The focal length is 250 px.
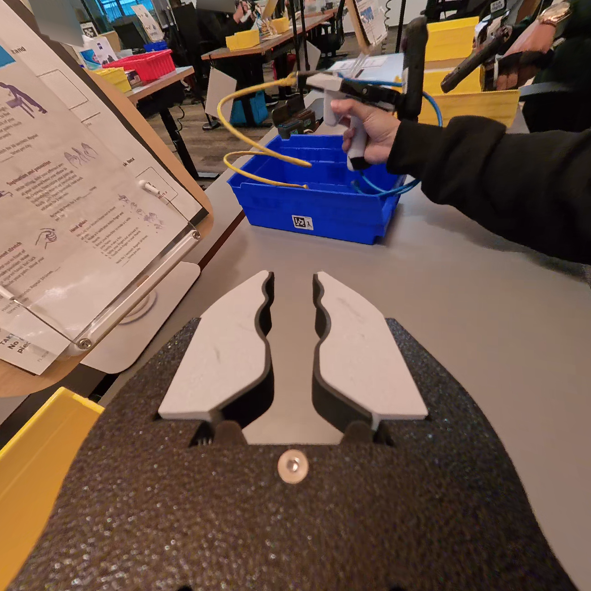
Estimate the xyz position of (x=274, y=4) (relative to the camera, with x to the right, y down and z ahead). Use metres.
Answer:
(-0.214, -3.043, 2.607)

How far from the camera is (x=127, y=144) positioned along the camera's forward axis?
1.065 ft

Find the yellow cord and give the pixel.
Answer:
(220, 109)

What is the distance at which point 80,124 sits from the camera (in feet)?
0.952

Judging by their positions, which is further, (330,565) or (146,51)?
(146,51)

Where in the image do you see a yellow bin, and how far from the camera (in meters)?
(30,465), 0.226 meters

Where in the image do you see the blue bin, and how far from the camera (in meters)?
[313, 204], 0.421 meters

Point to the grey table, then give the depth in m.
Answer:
(448, 320), 0.334 m

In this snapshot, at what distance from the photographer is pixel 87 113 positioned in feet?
0.972

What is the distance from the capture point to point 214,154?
2.745 m

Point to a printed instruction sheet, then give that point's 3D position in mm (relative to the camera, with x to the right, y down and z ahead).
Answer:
(78,191), at (-247, -118, 284)

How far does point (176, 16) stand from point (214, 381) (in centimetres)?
432.8

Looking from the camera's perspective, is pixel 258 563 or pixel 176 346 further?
pixel 176 346

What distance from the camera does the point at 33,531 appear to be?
0.236 meters

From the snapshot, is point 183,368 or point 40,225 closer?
point 183,368

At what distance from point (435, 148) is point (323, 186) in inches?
10.89

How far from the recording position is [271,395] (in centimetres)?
7.8

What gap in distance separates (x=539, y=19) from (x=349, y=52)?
17.686ft

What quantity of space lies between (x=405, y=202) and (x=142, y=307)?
1.760ft

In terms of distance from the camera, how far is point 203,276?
18.24 inches

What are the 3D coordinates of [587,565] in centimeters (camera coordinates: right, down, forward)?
(22.4, 20.7, 19.1)

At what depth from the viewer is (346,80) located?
0.363 meters
